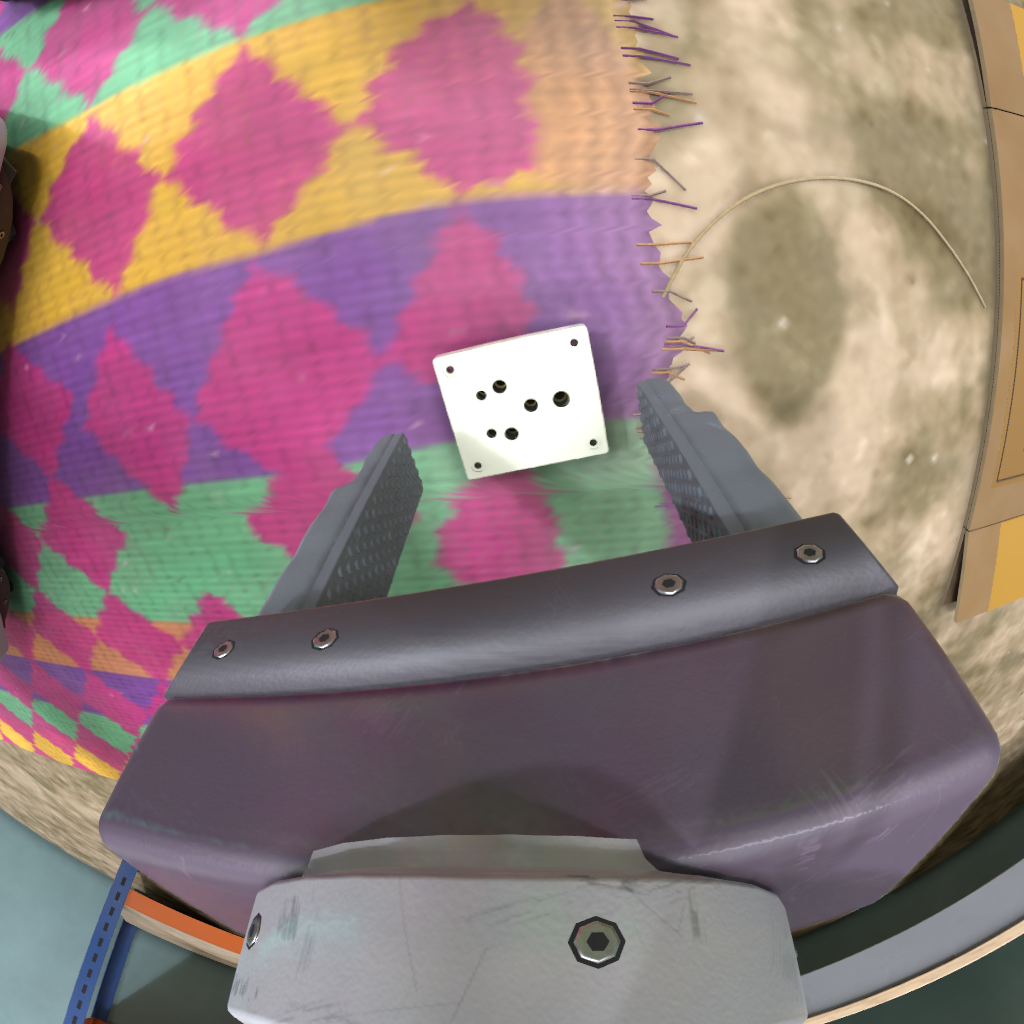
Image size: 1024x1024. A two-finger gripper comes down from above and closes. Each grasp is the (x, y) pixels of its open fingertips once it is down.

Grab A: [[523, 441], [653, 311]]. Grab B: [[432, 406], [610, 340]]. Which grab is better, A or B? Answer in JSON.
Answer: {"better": "B", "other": "finger_hits_object"}

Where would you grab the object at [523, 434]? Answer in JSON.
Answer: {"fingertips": [[432, 411], [618, 371]]}

